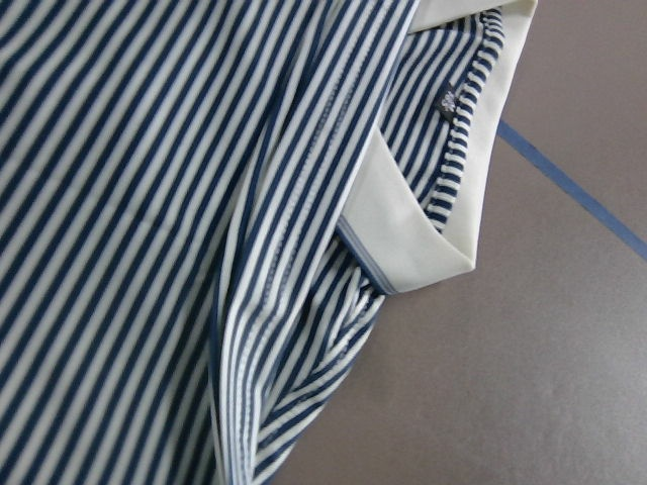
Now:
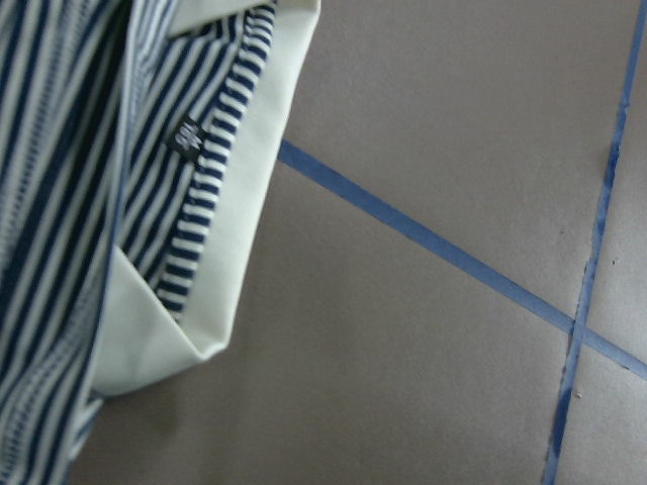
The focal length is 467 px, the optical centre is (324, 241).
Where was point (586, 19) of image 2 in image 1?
out of view
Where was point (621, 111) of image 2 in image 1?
out of view
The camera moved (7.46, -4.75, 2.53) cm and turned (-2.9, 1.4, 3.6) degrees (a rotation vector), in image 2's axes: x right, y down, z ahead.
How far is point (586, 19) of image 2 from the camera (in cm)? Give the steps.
Match in image 1: out of view, so can't triangulate
Estimated depth ≈ 33.5 cm
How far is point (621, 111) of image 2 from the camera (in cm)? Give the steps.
Match in image 1: out of view, so can't triangulate
Estimated depth ≈ 34.3 cm
